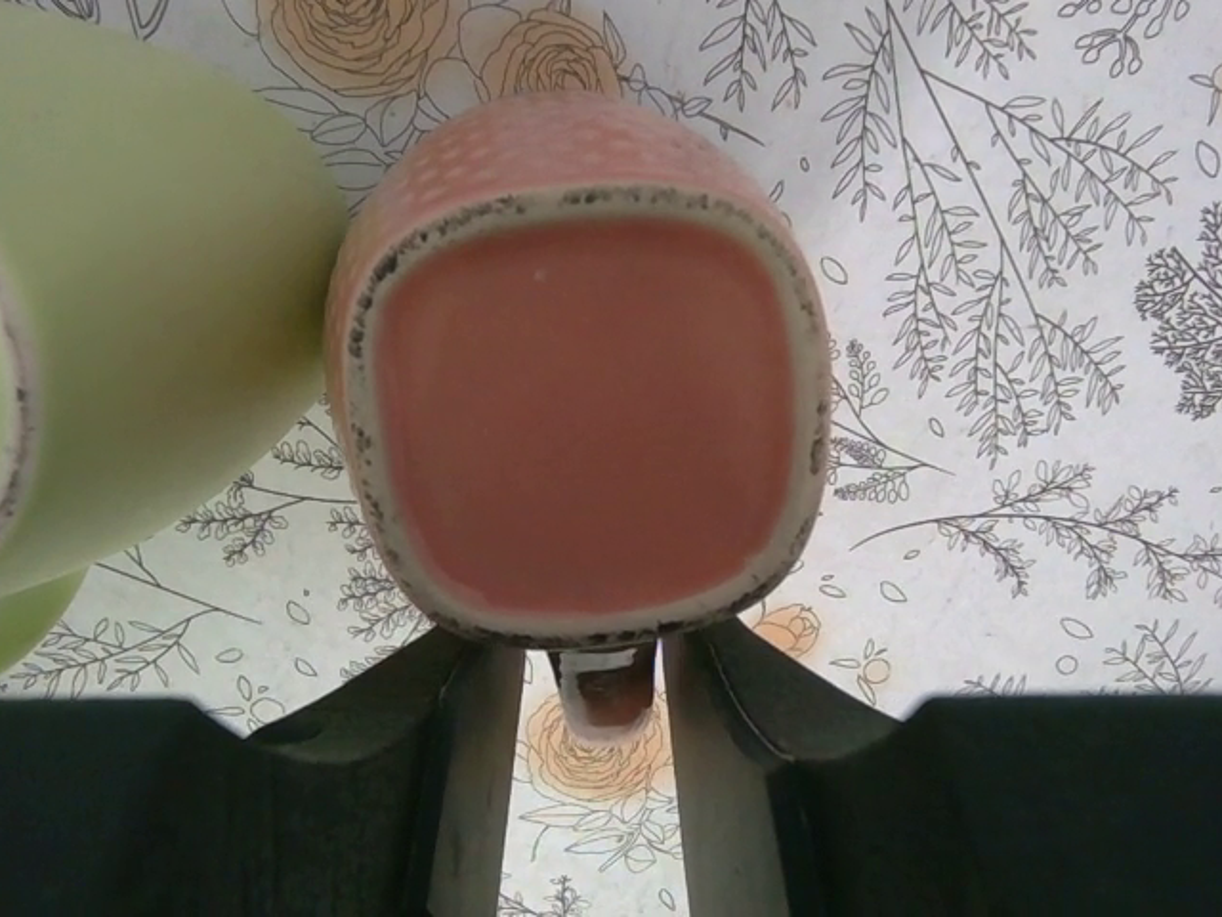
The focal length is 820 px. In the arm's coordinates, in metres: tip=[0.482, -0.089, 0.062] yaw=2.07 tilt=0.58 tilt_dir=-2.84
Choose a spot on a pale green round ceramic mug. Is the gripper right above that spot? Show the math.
Pale green round ceramic mug: pixel (73, 211)
Spot straight below the gripper: (597, 570)
Offset right in the picture ≈ -0.059 m
Offset up in the picture ≈ 0.063 m
Picture right, in the arm's axes = (cos(yaw), sin(yaw)) = (cos(2.07), sin(2.07)) = (-0.479, 0.878)
Picture up, in the arm's axes = (-sin(yaw), cos(yaw)) = (-0.878, -0.479)
Move = offset right × picture right + offset up × picture up = -0.059 × (-0.479, 0.878) + 0.063 × (-0.878, -0.479) = (-0.027, -0.082) m
Goal = tip + move = (0.482, -0.089) + (-0.027, -0.082) = (0.455, -0.171) m
Length of the move = √((-0.027)² + (-0.082)²) = 0.086 m
Lined up (within 0.02 m)? 0.086 ≥ 0.02, so no
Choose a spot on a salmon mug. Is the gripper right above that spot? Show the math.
Salmon mug: pixel (579, 348)
Spot straight below the gripper: (597, 570)
Offset right in the picture ≈ -0.008 m
Offset up in the picture ≈ 0.050 m
Picture right, in the arm's axes = (cos(yaw), sin(yaw)) = (cos(2.07), sin(2.07)) = (-0.479, 0.878)
Picture up, in the arm's axes = (-sin(yaw), cos(yaw)) = (-0.878, -0.479)
Move = offset right × picture right + offset up × picture up = -0.008 × (-0.479, 0.878) + 0.050 × (-0.878, -0.479) = (-0.040, -0.031) m
Goal = tip + move = (0.482, -0.089) + (-0.040, -0.031) = (0.442, -0.120) m
Length of the move = √((-0.040)² + (-0.031)²) = 0.051 m
Lined up (within 0.02 m)? 0.051 ≥ 0.02, so no
